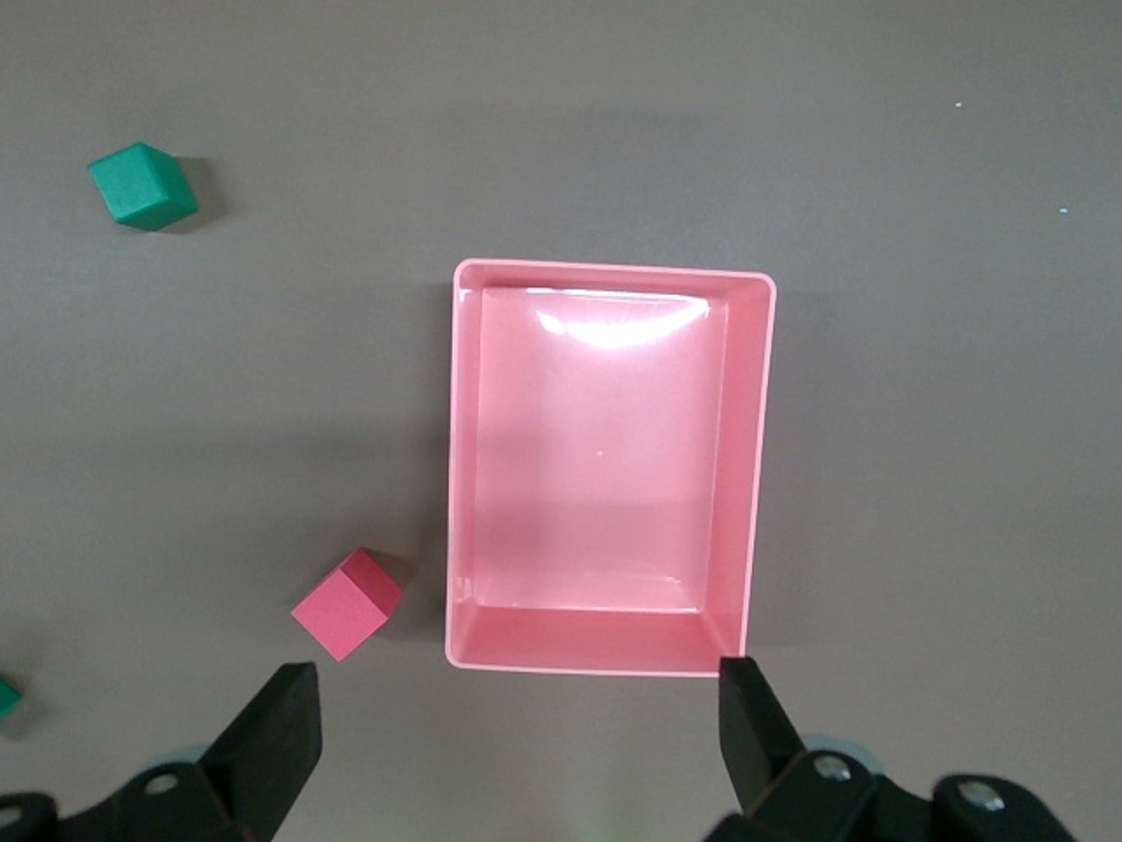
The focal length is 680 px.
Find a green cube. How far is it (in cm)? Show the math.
Pixel: (142, 183)
Edge pixels: (108, 204), (180, 168)
Span in the image = sqrt((180 - 108)**2 + (204 - 168)**2) = 80 px
Actual span ~ 6.5 cm
Distance from the camera = focal length * actual span / span in the image = 680 * 6.5 / 80 = 55.2 cm
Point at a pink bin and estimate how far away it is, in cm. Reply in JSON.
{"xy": [609, 385], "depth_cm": 61.0}
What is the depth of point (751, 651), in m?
0.650
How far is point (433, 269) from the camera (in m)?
0.597
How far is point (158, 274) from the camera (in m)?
0.594
